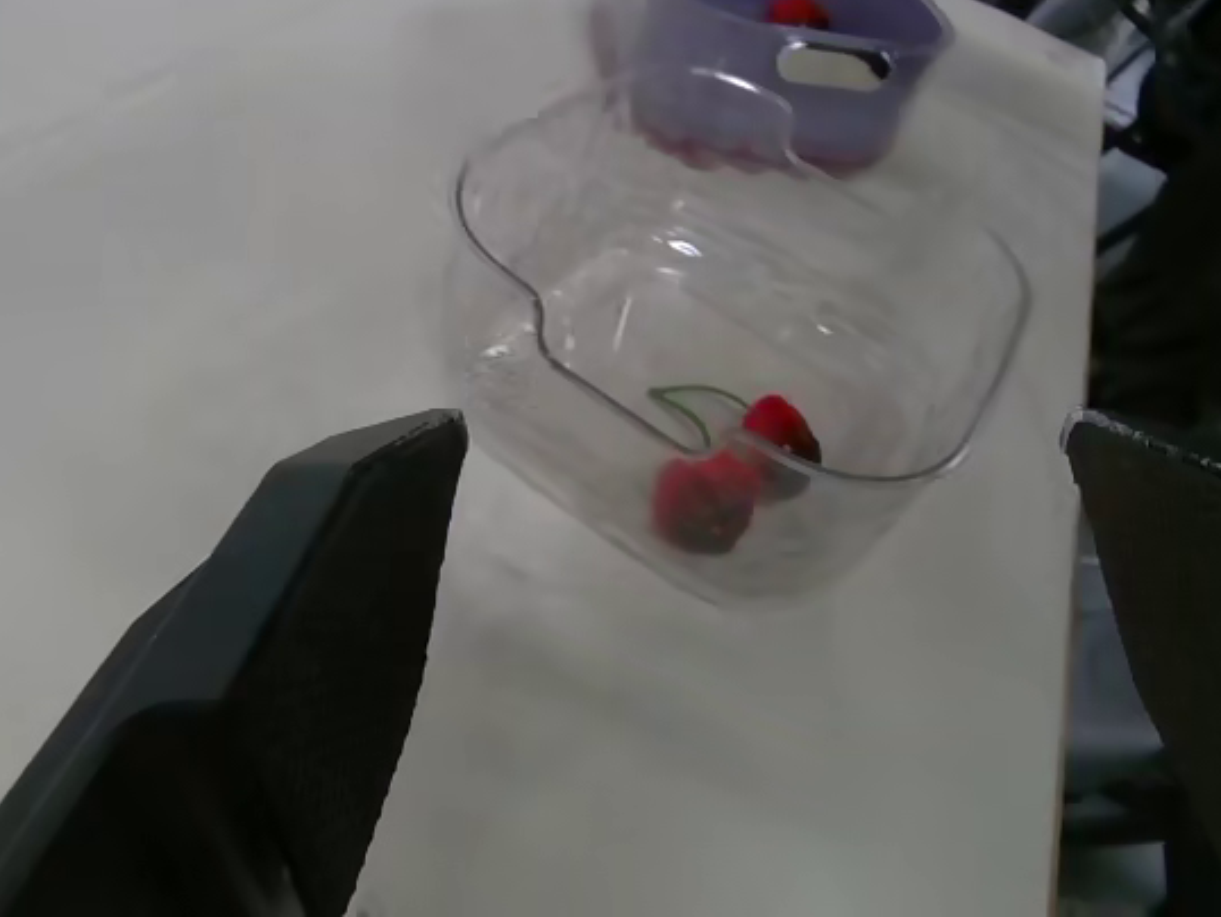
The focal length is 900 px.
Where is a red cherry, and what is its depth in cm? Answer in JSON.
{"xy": [706, 498], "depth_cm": 26.6}
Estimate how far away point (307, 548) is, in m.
0.07
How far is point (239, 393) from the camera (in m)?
0.26
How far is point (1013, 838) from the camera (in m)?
0.24
